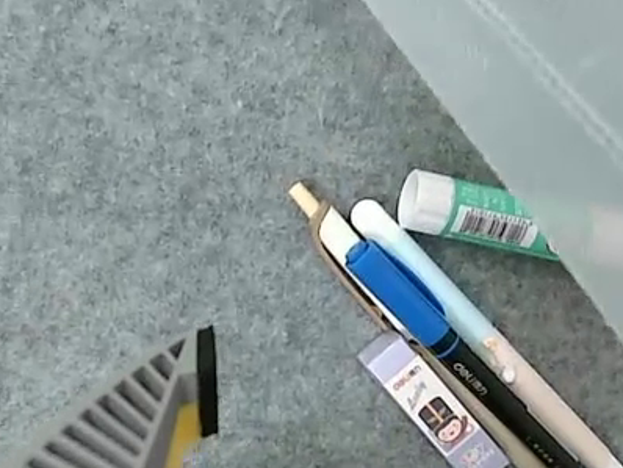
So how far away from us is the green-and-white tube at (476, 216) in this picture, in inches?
9.2 inches
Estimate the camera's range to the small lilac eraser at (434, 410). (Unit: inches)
9.5 inches
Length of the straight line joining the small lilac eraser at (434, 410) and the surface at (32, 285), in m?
0.139 meters
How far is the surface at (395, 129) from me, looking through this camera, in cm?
24.4 centimeters
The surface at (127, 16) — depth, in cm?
22.6 centimeters
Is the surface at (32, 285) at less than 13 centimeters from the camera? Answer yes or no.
no
